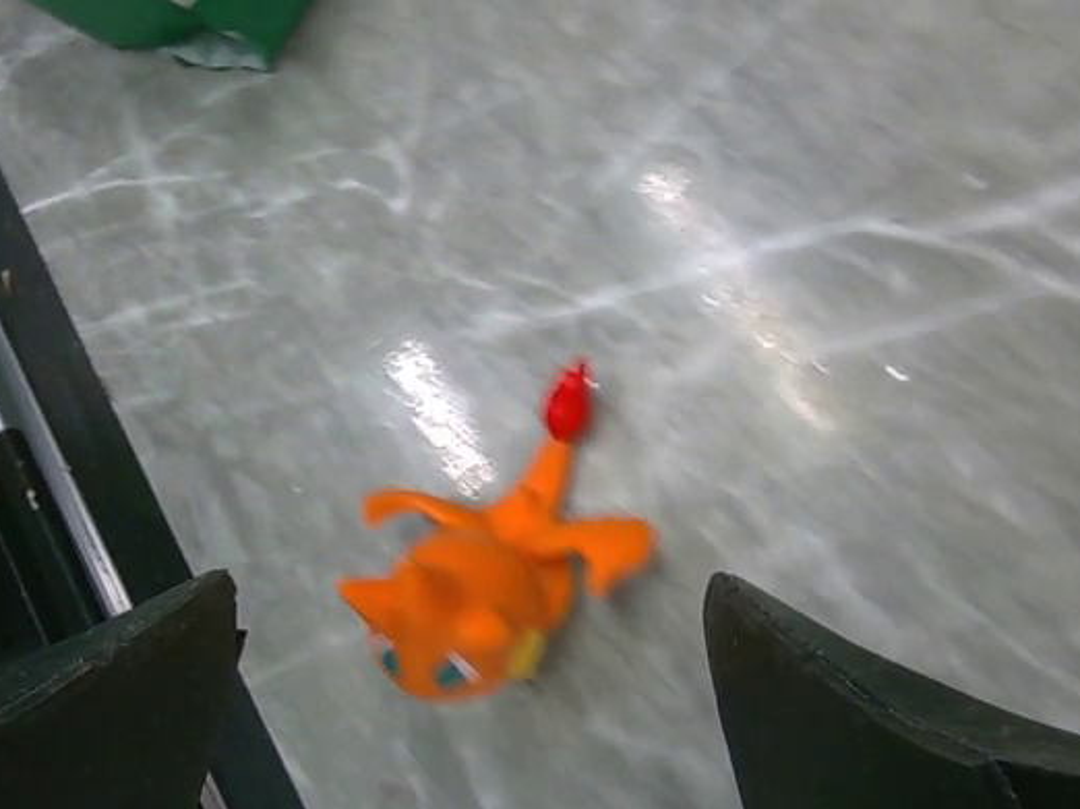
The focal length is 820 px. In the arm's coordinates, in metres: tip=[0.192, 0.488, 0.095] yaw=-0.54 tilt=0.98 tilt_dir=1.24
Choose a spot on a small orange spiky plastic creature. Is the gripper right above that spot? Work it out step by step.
Small orange spiky plastic creature: pixel (470, 605)
Spot straight below the gripper: (523, 586)
Offset right in the image ≈ -0.007 m
Offset up in the image ≈ -0.003 m
Image right, in the arm's axes = (cos(yaw), sin(yaw)) = (cos(-0.54), sin(-0.54)) = (0.858, -0.514)
Image up, in the arm's axes = (-sin(yaw), cos(yaw)) = (0.514, 0.858)
Move = offset right * image right + offset up * image up = -0.007 * (0.858, -0.514) + (-0.003) * (0.514, 0.858) = (-0.008, 0.001) m
Target = tip + move = (0.192, 0.488) + (-0.008, 0.001) = (0.184, 0.489) m
Distance to move = sqrt((-0.008)^2 + 0.001^2) = 0.008 m
Lined up (within 0.02 m)? 0.008 < 0.02, so yes
